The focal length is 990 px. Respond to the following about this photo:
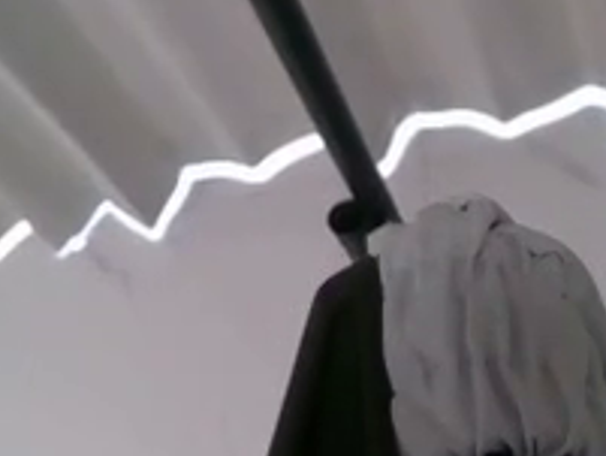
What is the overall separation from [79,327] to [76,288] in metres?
0.08

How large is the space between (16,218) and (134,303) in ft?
0.86

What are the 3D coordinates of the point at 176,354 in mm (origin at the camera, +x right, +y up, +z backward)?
(-201, -204, -1557)

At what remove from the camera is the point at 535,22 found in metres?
1.37

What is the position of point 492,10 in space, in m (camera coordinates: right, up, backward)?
(0.258, 0.292, -1.358)

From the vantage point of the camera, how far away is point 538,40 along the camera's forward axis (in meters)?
1.40

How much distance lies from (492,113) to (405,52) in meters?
0.17

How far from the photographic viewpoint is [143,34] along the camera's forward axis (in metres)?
1.40

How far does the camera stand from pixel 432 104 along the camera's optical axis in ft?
5.04

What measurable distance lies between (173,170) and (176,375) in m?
0.35

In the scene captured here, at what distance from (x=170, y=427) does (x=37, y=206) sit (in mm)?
462

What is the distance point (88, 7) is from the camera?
1.37 meters

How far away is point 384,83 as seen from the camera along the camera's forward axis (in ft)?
4.91

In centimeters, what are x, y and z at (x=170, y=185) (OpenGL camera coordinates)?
(-22.4, 6.9, -168.4)

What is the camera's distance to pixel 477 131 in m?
1.57

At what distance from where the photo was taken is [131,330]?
1618 millimetres

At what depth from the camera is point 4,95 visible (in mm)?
1467
